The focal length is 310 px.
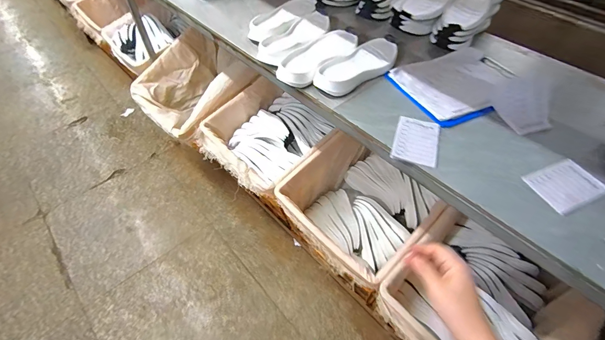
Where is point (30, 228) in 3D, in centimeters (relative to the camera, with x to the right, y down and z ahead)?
(-135.9, 29.1, 156.5)

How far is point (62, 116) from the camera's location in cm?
214.9

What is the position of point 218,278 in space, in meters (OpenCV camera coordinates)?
(-0.386, 0.499, 1.421)

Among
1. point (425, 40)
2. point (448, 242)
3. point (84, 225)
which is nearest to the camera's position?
point (425, 40)

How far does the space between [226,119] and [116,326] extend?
0.98 m

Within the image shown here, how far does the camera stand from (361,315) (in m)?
1.33

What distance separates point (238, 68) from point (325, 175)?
0.61 metres

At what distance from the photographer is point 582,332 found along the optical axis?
806 mm

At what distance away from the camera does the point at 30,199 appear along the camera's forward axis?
1697 millimetres

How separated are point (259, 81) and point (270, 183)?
1.748ft

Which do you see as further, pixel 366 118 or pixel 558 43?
pixel 558 43

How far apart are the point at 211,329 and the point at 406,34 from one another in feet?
4.36

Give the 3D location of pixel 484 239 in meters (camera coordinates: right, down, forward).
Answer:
(0.712, 0.270, 1.182)

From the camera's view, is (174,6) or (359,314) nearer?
(174,6)

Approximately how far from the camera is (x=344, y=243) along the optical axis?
126.9cm

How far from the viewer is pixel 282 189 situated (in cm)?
109.8

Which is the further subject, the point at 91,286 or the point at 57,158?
the point at 57,158

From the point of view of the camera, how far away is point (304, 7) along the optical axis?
0.99m

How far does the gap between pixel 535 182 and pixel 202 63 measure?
5.066 ft

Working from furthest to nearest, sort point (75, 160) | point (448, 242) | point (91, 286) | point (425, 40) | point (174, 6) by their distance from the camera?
point (75, 160)
point (91, 286)
point (448, 242)
point (174, 6)
point (425, 40)

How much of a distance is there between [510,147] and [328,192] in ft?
2.76

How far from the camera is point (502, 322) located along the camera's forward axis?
0.96 m

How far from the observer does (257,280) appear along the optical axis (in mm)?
1424
